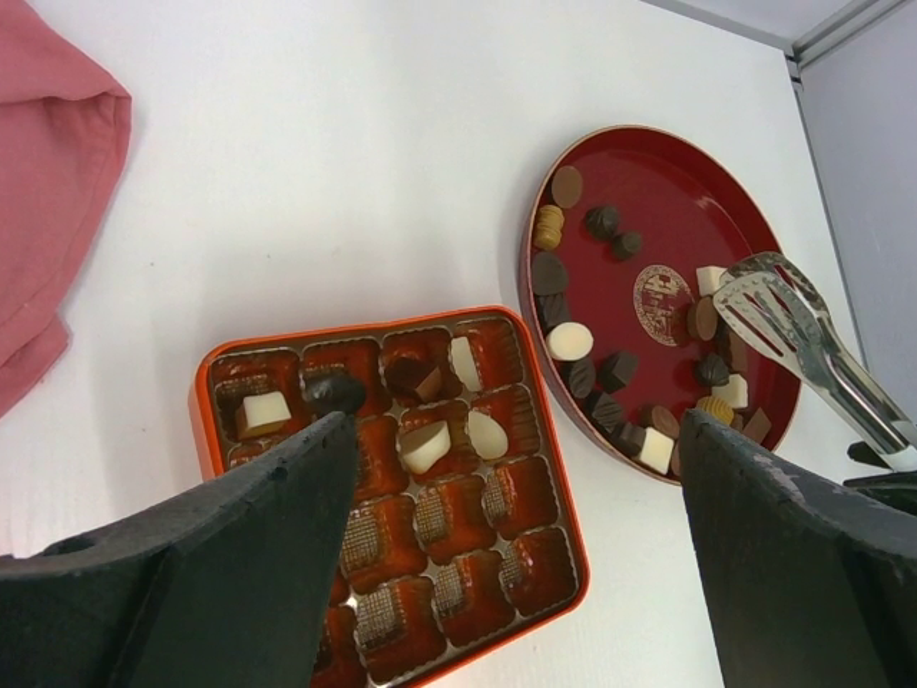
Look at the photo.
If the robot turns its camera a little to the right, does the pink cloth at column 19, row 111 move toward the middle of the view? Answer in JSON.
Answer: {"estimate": "no"}
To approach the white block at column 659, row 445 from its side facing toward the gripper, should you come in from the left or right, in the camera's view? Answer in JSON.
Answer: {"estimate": "left"}
